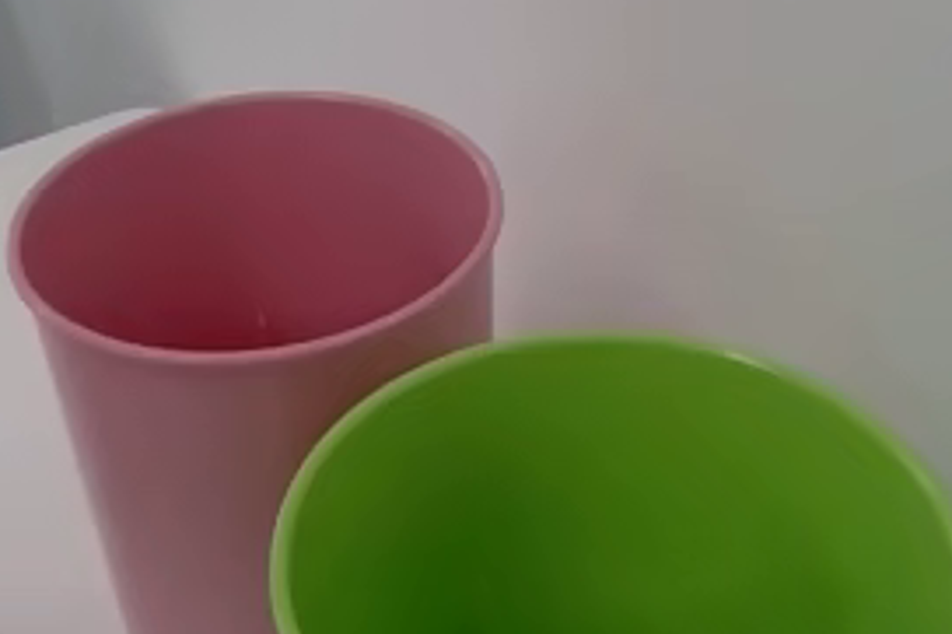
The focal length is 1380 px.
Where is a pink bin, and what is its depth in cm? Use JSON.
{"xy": [194, 313], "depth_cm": 56.5}
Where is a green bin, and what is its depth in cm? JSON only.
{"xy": [477, 607], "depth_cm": 43.6}
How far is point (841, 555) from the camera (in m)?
0.375
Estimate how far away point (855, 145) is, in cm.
44.9
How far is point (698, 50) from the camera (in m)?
0.501
